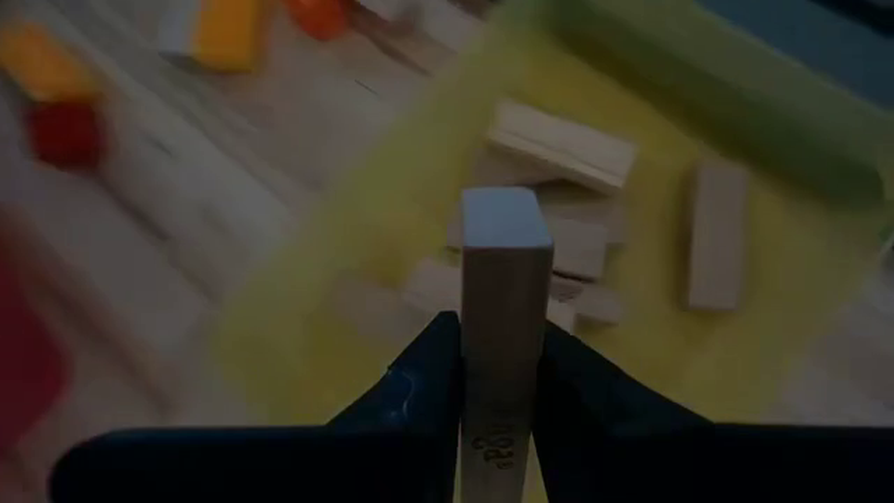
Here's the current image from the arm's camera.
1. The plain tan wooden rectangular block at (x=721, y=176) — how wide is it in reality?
Somewhere near 0.026 m.
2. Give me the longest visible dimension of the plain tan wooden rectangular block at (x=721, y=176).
I'd guess 0.076 m.
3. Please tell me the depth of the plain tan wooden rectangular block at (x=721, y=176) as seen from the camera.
Looks like 0.230 m.
